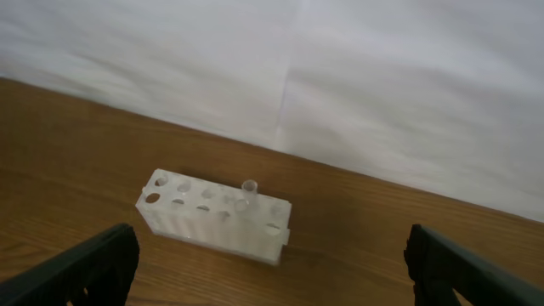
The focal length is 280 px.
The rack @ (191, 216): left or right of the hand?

left

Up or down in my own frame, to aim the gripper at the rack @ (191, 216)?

down

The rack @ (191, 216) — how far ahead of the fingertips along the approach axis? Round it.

18cm

